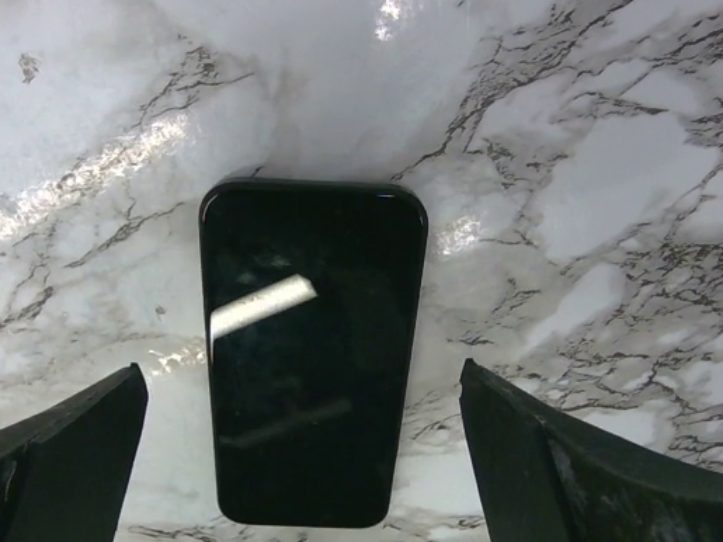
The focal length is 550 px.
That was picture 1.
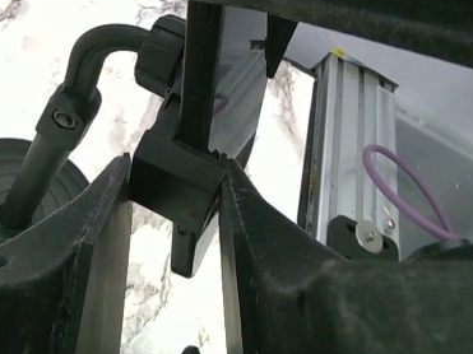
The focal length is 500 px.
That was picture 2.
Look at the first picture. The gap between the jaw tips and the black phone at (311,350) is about 5 centimeters.
